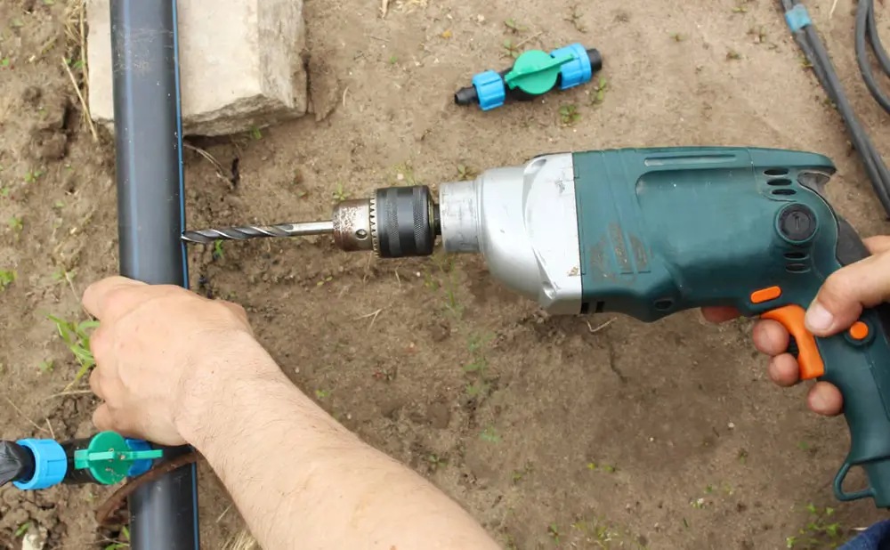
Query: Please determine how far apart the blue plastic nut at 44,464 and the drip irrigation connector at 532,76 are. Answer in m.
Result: approximately 0.398 metres
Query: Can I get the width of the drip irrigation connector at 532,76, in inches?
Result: approximately 1.2 inches
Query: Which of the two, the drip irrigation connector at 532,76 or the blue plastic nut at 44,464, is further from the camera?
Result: the drip irrigation connector
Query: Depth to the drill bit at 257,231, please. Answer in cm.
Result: approximately 59.9 centimetres
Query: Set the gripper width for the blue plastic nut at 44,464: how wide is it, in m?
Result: approximately 0.032 metres
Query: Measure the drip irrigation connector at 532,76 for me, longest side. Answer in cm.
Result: approximately 10.8 centimetres
